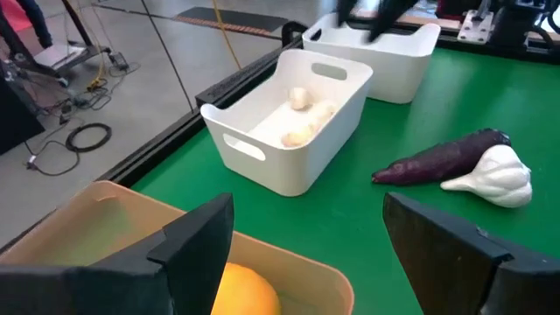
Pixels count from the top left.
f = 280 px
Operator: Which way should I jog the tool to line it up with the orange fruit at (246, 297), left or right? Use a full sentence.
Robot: In the photo, the orange fruit at (246, 297) is found to the left of the gripper.
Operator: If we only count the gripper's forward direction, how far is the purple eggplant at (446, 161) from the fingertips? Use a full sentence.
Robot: Along the tool axis, the purple eggplant at (446, 161) sits beyond the tool tip by 19.8 centimetres.
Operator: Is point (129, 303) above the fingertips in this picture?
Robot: No.
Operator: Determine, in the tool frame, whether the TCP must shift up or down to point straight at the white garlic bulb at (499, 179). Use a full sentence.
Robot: To aim directly at the white garlic bulb at (499, 179), the end effector must shift, in its own frame, down.
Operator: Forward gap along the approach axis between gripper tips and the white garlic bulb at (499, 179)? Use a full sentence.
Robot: Along where the gripper points, the separation between its tips and the white garlic bulb at (499, 179) is 15.4 centimetres.
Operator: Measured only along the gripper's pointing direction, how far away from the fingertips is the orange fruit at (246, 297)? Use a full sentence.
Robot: For the fingertips to be even with the orange fruit at (246, 297), the arm must advance 5.9 centimetres.
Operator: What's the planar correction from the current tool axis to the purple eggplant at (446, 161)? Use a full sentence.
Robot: To line the gripper up with the purple eggplant at (446, 161) in its own frame, it should move 17.2 centimetres right and 5.3 centimetres down.
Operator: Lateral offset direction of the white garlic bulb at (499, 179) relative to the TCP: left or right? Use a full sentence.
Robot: Measured against the claw, the white garlic bulb at (499, 179) lies right.
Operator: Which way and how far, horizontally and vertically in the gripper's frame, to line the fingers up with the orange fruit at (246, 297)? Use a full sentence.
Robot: In the gripper's own frame, pointing the fingers straight at the orange fruit at (246, 297) calls for a shift of 3.6 centimetres left and 10.5 centimetres down.
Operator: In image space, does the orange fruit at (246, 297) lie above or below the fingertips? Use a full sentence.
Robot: In the photo, the orange fruit at (246, 297) is below the fingertips.
